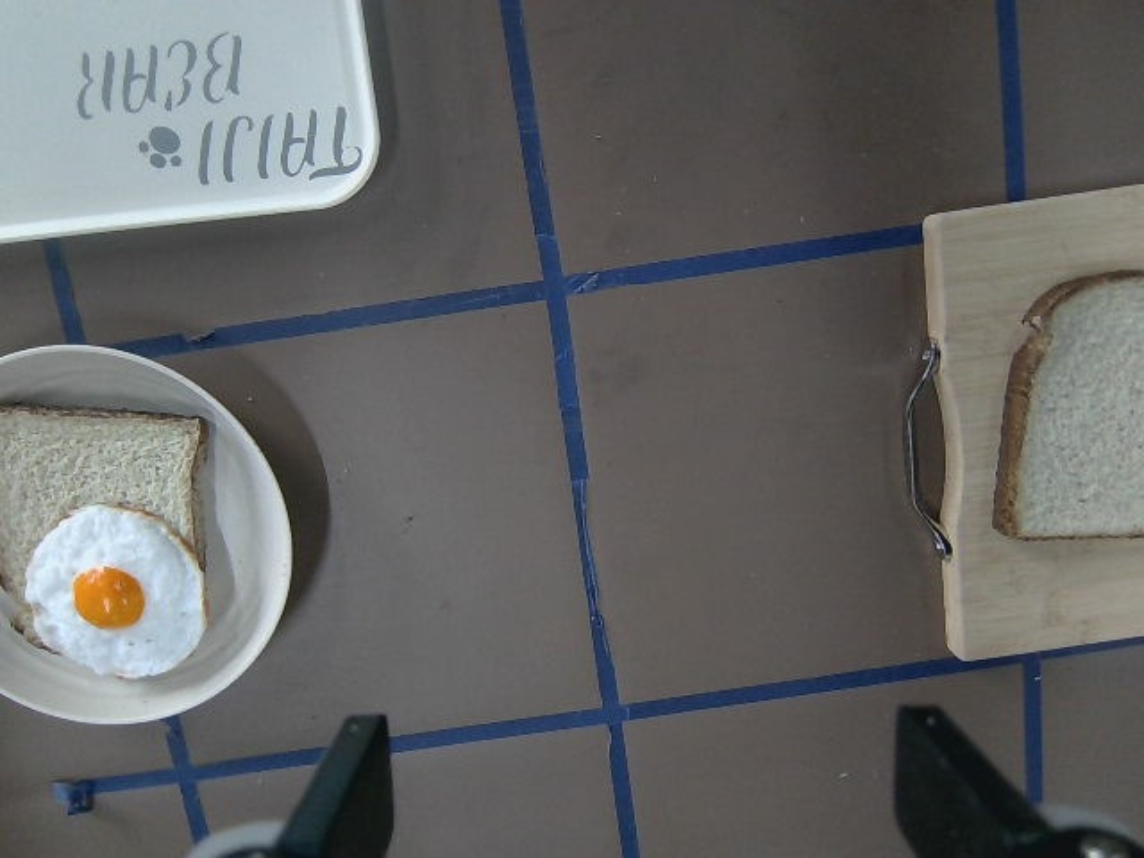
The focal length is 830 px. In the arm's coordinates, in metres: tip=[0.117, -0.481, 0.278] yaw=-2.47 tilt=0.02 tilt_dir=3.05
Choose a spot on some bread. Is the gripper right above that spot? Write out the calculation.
Bread: pixel (1069, 460)
Going straight down, the gripper lands at: (590, 471)
Error right in the picture ~ 0.239 m
Error up in the picture ~ 0.004 m
Picture right, in the arm's axes = (cos(yaw), sin(yaw)) = (cos(-2.47), sin(-2.47)) = (-0.783, -0.622)
Picture up, in the arm's axes = (-sin(yaw), cos(yaw)) = (0.622, -0.783)
Move = error right * picture right + error up * picture up = 0.239 * (-0.783, -0.622) + 0.004 * (0.622, -0.783) = (-0.185, -0.152) m
Target = tip + move = (0.117, -0.481) + (-0.185, -0.152) = (-0.068, -0.633) m
Length of the move = sqrt((-0.185)**2 + (-0.152)**2) = 0.239 m
Lined up (within 0.02 m)? 0.239 >= 0.02, so no
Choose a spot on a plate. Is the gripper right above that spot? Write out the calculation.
Plate: pixel (243, 510)
Going straight down, the gripper lands at: (590, 471)
Error right in the picture ~ -0.182 m
Error up in the picture ~ -0.015 m
Picture right, in the arm's axes = (cos(yaw), sin(yaw)) = (cos(-2.47), sin(-2.47)) = (-0.783, -0.622)
Picture up, in the arm's axes = (-sin(yaw), cos(yaw)) = (0.622, -0.783)
Move = error right * picture right + error up * picture up = -0.182 * (-0.783, -0.622) + (-0.015) * (0.622, -0.783) = (0.133, 0.125) m
Target = tip + move = (0.117, -0.481) + (0.133, 0.125) = (0.250, -0.356) m
Length of the move = sqrt(0.133**2 + 0.125**2) = 0.183 m
Lined up (within 0.02 m)? 0.183 >= 0.02, so no
